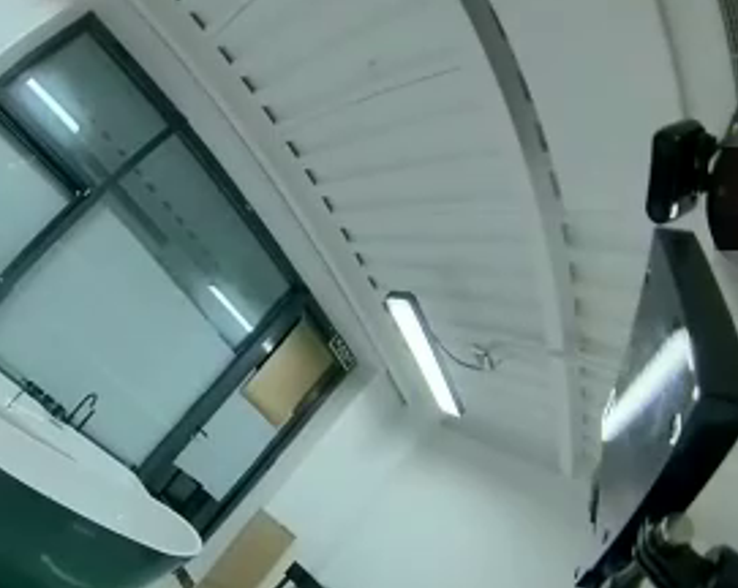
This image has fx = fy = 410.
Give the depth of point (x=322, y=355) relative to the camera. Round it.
372 cm

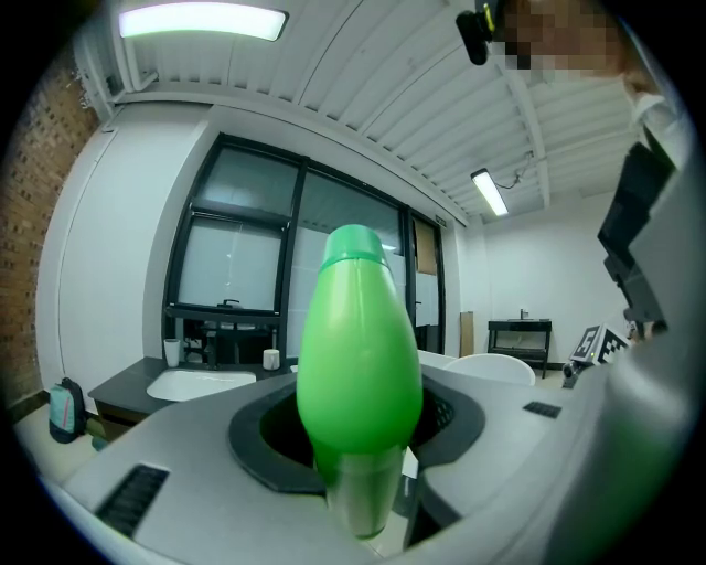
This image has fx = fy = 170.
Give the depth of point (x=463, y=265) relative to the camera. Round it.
263 cm

